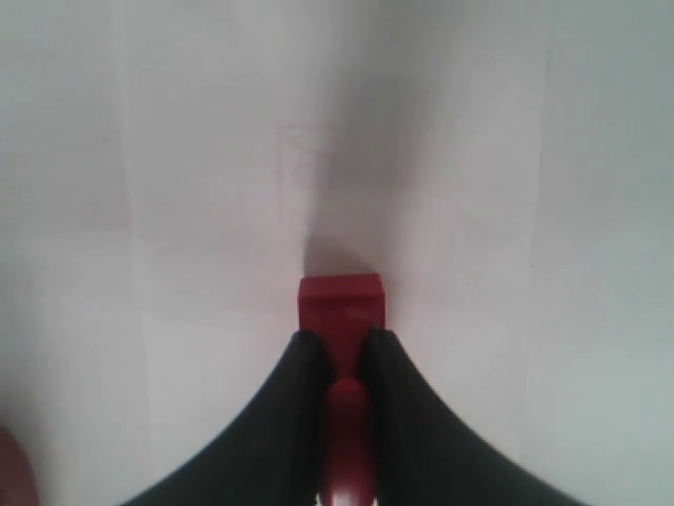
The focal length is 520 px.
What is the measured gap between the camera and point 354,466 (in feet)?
0.33

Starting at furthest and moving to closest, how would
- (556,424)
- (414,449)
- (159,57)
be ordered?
(556,424) → (159,57) → (414,449)

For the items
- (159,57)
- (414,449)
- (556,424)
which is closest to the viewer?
(414,449)

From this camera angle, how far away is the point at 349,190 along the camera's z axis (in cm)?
12.2

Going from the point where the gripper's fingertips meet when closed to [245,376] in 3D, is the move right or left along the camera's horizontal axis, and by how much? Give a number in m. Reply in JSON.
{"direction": "left", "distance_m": 0.024}

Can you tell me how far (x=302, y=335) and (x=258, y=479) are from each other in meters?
0.05

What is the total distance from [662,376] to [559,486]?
0.04 meters

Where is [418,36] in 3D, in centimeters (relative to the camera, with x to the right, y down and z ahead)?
(1.8, -4.3, 11.5)

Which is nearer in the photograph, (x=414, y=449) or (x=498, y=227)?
(x=414, y=449)

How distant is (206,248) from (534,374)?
0.09 meters

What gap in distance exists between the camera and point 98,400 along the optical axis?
0.13 meters

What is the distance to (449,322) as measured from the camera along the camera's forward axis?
13.0 cm

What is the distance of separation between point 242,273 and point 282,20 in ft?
0.19

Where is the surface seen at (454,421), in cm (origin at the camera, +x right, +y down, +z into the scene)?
(1.8, 2.9, 8.0)

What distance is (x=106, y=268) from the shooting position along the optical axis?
0.404 ft

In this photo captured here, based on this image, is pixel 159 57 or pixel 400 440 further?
pixel 159 57

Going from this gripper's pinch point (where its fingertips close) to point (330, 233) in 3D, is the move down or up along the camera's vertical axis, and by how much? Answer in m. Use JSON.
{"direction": "up", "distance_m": 0.031}

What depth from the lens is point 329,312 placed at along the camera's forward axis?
0.382 ft

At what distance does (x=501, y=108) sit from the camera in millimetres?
119

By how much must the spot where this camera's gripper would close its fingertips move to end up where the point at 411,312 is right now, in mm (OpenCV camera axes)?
(17, -11, 9)

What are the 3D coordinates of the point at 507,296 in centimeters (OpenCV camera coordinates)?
(4.3, 1.7, 12.9)

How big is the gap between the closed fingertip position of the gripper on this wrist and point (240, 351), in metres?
0.03

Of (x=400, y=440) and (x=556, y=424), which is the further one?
(x=556, y=424)

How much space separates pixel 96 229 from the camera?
0.397 ft

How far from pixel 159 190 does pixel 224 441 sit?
6.5cm

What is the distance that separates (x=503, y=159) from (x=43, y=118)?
10.4cm

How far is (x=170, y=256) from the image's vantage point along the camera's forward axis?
0.12 m
